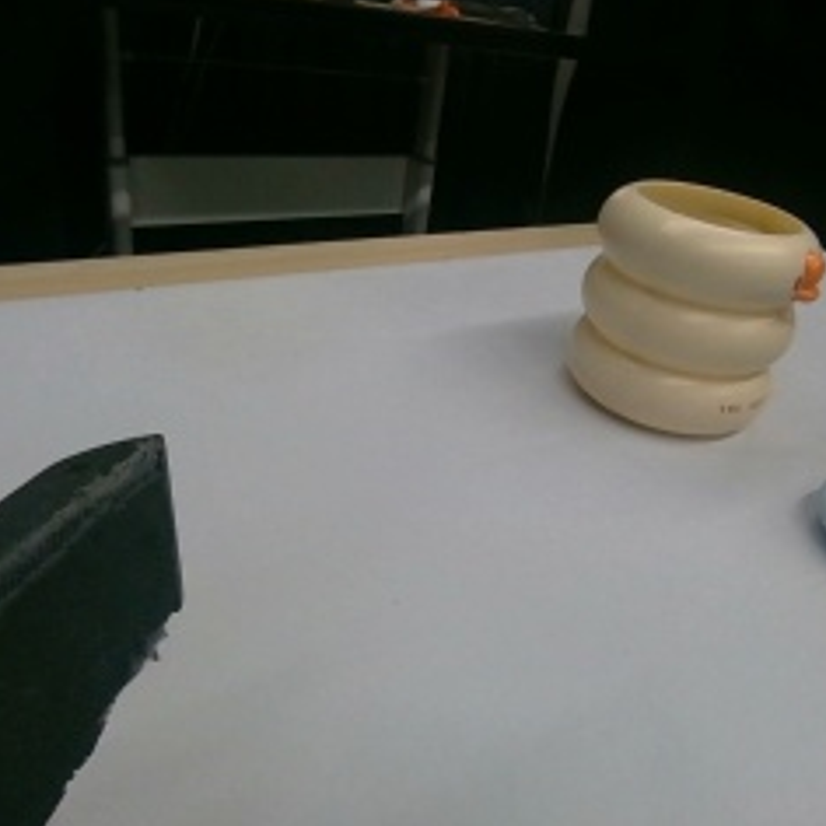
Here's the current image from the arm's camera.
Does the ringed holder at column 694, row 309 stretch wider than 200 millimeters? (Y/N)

N

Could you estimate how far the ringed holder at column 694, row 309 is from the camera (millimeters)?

329

